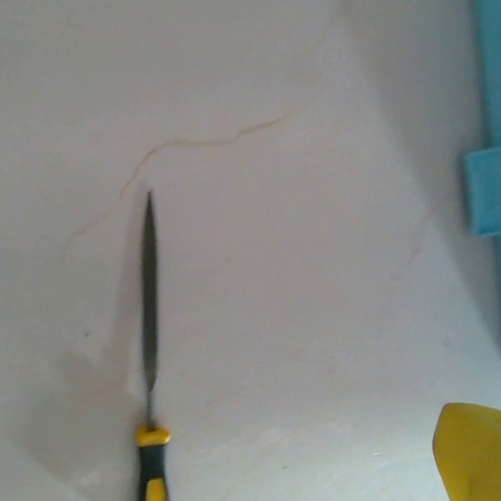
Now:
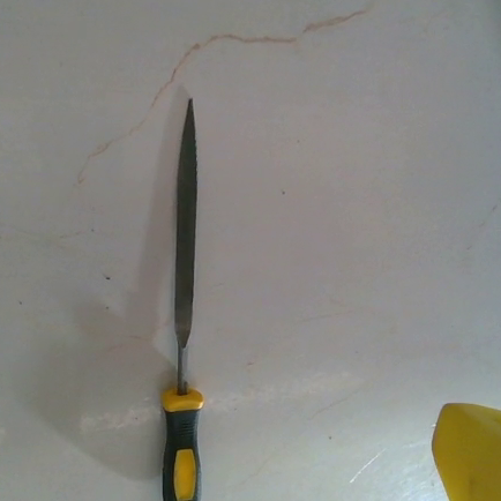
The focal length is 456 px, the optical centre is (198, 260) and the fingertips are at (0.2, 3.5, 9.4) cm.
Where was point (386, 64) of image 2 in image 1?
[305, 157]
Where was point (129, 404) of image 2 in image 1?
[107, 443]
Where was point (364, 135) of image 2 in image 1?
[292, 212]
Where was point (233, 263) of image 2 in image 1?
[191, 318]
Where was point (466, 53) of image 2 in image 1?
[368, 145]
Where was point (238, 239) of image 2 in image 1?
[194, 298]
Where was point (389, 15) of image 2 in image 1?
[303, 121]
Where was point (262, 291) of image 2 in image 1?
[216, 341]
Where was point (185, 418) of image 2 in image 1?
[154, 452]
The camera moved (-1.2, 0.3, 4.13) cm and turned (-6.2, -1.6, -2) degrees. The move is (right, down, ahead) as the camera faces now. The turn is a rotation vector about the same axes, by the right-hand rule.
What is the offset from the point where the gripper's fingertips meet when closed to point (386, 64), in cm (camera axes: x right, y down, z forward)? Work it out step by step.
Match in image 1: (305, 157)
Lens distortion: small
Without the rotation = (305, 157) rotated by (6.2, 1.6, 2) degrees = (327, 107)
Parallax in x = 327 - 386 = -59 px
Pixels from centre = 327 - 198 = 129 px
Depth = (focal length * move right - pixels from centre * move ahead) / parallax = (456 * (-1.2) - 129 * 4.13) / (-59) = (-547.2 - 532.77) / (-59) = -1079.97 / (-59) = 18.3 cm
Right of the camera = (x - centre x) * depth / focal length = (386 - 198) * 18.3 / 456 = 7.5 cm
Down from the camera = (y - centre y) * depth / focal length = (64 - 260) * 18.3 / 456 = -7.9 cm
From the fingertips = (right, down, depth) - fingertips = (7.5, -7.9, 18.3) - (0.2, 3.5, 9.4) = (7.3, -11.4, 8.9) cm
Is that point where the fingertips would close? no
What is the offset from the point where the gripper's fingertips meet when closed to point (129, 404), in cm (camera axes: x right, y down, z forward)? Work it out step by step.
Match in image 1: (107, 443)
Lens distortion: small
Without the rotation = (107, 443) rotated by (6.2, 1.6, 2) degrees = (118, 384)
Parallax in y = 384 - 404 = -20 px
Pixels from centre = 384 - 260 = 124 px
Depth = (focal length * move down - pixels from centre * move ahead) / parallax = (456 * 0.3 - 124 * 4.13) / (-20) = (136.8 - 512.12) / (-20) = -375.32 / (-20) = 18.8 cm
Right of the camera = (x - centre x) * depth / focal length = (129 - 198) * 18.8 / 456 = -2.8 cm
Down from the camera = (y - centre y) * depth / focal length = (404 - 260) * 18.8 / 456 = 5.9 cm
From the fingertips = (right, down, depth) - fingertips = (-2.8, 5.9, 18.8) - (0.2, 3.5, 9.4) = (-3.0, 2.4, 9.4) cm
Is that point where the fingertips would close? no
